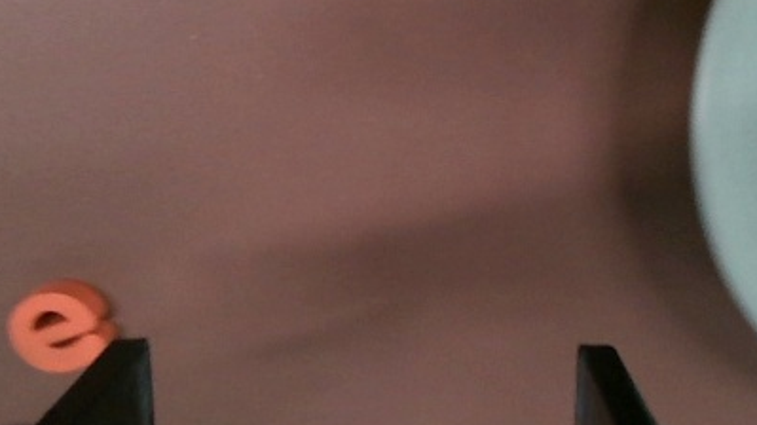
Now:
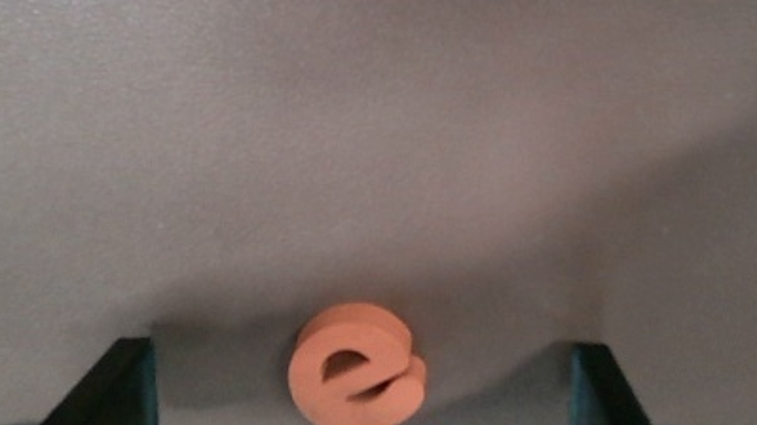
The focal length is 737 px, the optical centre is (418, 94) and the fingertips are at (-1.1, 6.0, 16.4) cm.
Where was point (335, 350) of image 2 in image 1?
[42, 310]
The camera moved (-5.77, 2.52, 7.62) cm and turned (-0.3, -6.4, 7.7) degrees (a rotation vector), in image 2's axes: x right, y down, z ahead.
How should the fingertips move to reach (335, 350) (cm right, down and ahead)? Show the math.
Match in image 1: (42, 310)
Lens distortion: small
Without the rotation = (42, 310) rotated by (0.3, 6.4, -7.7) degrees = (171, 337)
Parallax in x = 171 - 335 = -164 px
Pixels from centre = 171 - 418 = -247 px
Depth = (focal length × move right - pixels from centre × move ahead) / parallax = (737 × (-5.77) - (-247) × 7.62) / (-164) = (-4252.49 - (-1882.14)) / (-164) = -2370.35 / (-164) = 14.5 cm
Right of the camera = (x - centre x) × depth / focal length = (335 - 418) × 14.5 / 737 = -1.6 cm
Down from the camera = (y - centre y) × depth / focal length = (350 - 94) × 14.5 / 737 = 5.0 cm
From the fingertips = (right, down, depth) - fingertips = (-1.6, 5.0, 14.5) - (-1.1, 6.0, 16.4) = (-0.5, -1.0, -1.9) cm
Between the fingers? maybe
